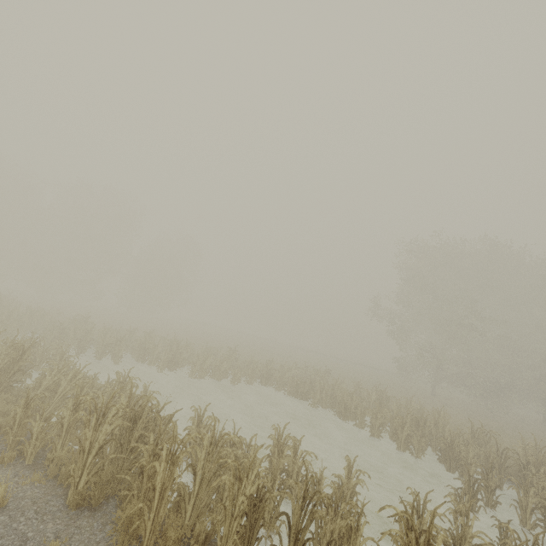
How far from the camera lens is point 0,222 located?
3494 centimetres

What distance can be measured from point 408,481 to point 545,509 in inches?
153

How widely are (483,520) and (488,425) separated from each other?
1417 centimetres

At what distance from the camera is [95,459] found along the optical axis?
5.37 metres

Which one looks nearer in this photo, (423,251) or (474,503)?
(474,503)

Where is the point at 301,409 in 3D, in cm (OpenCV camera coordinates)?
(178, 847, 1700)

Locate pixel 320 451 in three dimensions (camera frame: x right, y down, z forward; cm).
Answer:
(202, 764, 1166)

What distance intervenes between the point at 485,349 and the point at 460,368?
10.0ft

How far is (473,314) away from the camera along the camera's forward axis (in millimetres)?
23688

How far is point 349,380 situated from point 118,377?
24078 millimetres

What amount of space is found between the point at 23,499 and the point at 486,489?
499 inches

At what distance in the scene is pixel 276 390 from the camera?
59.4ft

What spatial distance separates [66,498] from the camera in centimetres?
512

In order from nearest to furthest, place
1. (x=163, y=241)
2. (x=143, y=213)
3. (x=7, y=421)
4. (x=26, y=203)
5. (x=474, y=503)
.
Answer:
(x=7, y=421)
(x=474, y=503)
(x=26, y=203)
(x=143, y=213)
(x=163, y=241)

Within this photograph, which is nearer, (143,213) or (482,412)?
(482,412)

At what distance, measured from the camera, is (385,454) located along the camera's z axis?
41.1ft

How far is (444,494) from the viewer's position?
9.98 meters

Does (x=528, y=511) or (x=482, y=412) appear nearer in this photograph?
(x=528, y=511)

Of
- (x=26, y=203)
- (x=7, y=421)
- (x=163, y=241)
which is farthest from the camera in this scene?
(x=163, y=241)
